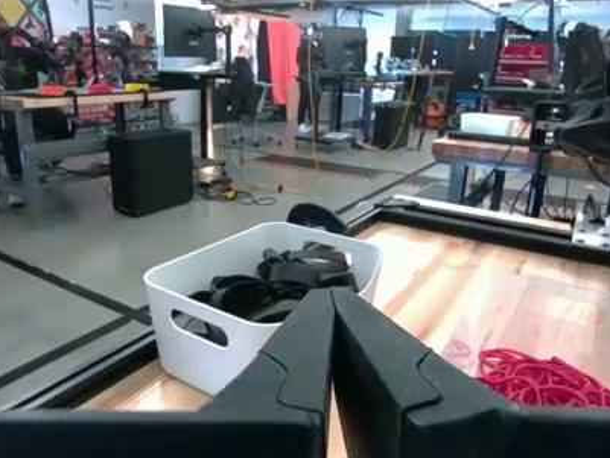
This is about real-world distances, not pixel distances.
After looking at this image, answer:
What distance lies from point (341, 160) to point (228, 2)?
6.574 feet

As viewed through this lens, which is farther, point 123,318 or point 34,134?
point 34,134

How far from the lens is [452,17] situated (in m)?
4.65

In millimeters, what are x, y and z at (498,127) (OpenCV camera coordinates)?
(726, -384, 1874)

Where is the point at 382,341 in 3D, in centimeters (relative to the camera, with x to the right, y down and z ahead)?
(1.2, 1.8, 7.8)

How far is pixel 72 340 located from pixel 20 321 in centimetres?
31.5

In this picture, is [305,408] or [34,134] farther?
[34,134]

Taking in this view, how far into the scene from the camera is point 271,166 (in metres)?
5.26

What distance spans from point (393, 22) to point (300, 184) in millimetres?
1938

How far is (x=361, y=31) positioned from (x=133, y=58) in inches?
85.35

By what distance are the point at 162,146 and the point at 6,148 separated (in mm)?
1220

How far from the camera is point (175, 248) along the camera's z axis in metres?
3.08

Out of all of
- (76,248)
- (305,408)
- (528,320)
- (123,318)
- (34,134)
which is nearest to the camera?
(305,408)

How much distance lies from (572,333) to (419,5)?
193.90 inches

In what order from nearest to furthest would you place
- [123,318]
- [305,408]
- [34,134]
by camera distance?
[305,408] < [123,318] < [34,134]

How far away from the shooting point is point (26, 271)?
104.09 inches

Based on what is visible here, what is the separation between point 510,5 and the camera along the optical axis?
4.24m

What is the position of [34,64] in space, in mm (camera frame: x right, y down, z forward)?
(-1919, -1163, 3400)

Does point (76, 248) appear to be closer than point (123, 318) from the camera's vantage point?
No

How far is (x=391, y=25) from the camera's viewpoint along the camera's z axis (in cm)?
499.0

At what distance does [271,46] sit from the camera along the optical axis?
4.75 meters

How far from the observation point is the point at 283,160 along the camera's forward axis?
5.46 meters

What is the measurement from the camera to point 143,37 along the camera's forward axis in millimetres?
4306
